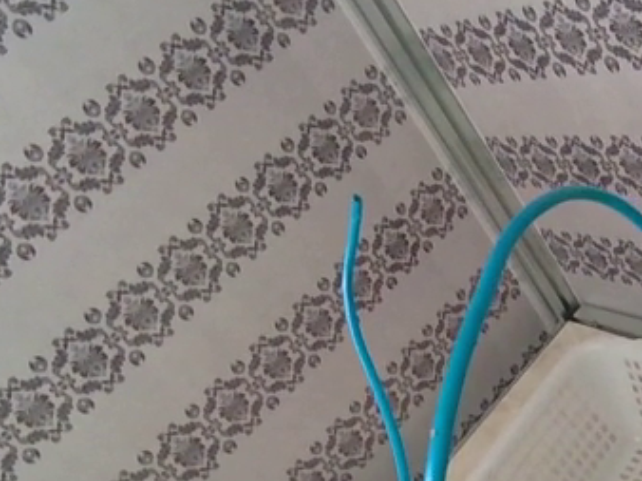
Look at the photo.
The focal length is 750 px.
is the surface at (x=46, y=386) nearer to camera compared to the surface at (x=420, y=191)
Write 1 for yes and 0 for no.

1

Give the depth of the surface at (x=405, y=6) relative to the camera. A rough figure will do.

739 mm from the camera.

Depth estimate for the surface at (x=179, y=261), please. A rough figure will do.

About 716 mm.

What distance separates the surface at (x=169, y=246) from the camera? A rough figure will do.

Its depth is about 709 mm.

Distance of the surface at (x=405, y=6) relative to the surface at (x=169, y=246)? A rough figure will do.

Around 324 mm, point to point.

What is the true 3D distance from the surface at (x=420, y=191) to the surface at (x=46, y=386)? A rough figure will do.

Around 416 mm.

